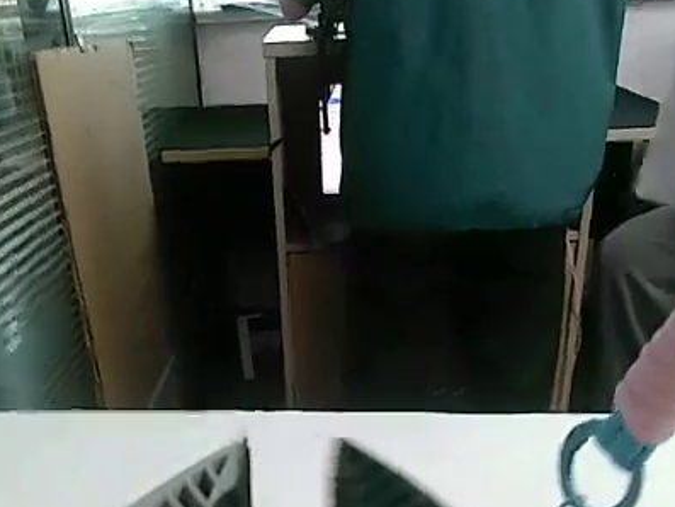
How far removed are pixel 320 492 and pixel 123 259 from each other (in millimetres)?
1020

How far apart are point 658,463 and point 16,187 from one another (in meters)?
0.90

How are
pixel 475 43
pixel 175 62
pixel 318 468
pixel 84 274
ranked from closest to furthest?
pixel 318 468, pixel 475 43, pixel 84 274, pixel 175 62

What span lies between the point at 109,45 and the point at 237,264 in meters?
0.73

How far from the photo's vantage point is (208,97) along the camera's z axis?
7.335 ft

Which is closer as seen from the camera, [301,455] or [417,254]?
[301,455]

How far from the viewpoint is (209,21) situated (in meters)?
2.15

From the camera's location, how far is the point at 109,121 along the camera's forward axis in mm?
1393

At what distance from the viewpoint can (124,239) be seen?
4.705 ft

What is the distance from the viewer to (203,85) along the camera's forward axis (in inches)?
86.86

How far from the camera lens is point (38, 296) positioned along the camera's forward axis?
1107mm

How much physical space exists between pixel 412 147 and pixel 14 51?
0.58m

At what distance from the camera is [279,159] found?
52.24 inches

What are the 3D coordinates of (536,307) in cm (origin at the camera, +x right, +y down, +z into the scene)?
(29.4, 8.0, 115.7)

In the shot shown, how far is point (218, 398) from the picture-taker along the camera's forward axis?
1.85 meters

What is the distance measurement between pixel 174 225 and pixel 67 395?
0.64m

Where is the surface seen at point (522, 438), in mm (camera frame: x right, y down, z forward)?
(127, 126, 528)

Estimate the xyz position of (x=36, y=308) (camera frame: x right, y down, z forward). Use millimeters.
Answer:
(-441, 80, 1100)

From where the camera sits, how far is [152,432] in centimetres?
56.1

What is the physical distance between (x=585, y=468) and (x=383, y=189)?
63.1 centimetres

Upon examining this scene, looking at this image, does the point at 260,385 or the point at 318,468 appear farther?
the point at 260,385

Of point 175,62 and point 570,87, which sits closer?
point 570,87

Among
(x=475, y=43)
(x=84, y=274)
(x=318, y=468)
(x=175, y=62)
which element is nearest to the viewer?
(x=318, y=468)
